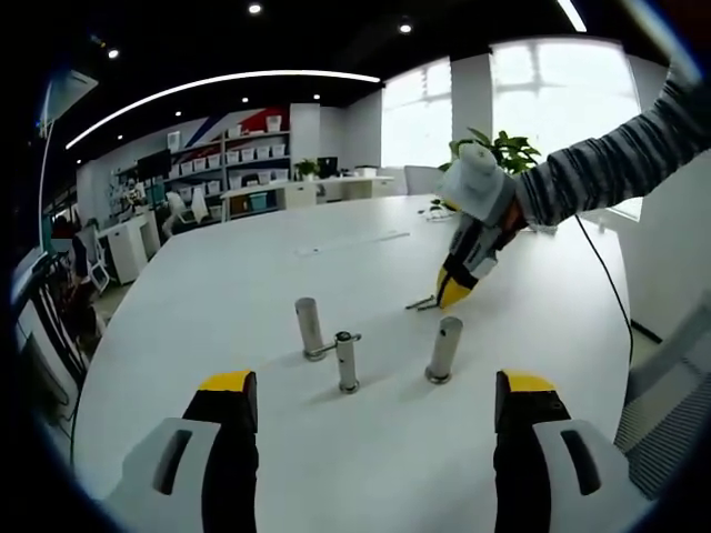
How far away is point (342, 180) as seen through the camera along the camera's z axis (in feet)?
10.63

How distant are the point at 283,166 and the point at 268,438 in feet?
17.07

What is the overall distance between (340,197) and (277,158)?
169.4 cm

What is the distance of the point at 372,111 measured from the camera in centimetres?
406.4

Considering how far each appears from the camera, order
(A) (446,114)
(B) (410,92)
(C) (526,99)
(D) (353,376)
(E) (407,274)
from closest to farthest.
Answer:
(D) (353,376) → (E) (407,274) → (C) (526,99) → (A) (446,114) → (B) (410,92)

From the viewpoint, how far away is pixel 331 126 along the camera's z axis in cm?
488.6

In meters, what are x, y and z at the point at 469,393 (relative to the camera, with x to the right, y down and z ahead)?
(0.090, 0.110, 0.180)

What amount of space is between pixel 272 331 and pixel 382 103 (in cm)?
485.1

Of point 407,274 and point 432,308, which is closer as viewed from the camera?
point 432,308

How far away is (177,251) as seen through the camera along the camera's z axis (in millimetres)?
547

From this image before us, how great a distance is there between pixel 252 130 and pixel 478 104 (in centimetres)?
454.9

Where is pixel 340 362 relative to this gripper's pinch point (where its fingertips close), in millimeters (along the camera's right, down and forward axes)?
(-27, 11, 57)

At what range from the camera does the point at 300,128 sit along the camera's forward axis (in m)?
4.49

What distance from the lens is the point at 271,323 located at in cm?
27.4

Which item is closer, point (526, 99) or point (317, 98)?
point (526, 99)

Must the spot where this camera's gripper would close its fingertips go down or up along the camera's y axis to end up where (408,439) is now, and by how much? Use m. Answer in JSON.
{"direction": "down", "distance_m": 0.068}

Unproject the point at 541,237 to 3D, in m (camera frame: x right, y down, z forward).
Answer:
(0.600, -0.125, 0.662)

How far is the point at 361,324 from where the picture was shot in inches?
10.97

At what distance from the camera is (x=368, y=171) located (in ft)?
12.09

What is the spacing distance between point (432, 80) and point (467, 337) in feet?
12.88

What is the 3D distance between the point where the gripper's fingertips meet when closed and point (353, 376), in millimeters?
77

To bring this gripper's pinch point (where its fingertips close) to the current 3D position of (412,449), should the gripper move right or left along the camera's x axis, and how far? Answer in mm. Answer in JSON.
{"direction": "right", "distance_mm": 28}

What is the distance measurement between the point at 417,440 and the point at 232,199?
4.86 metres

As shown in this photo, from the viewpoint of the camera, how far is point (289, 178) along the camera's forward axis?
445.5 centimetres

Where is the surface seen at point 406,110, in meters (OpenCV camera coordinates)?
(0.612, -2.781, 3.319)

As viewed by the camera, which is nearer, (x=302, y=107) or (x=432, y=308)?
(x=432, y=308)

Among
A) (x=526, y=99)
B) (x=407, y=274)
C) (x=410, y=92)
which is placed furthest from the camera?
(x=410, y=92)
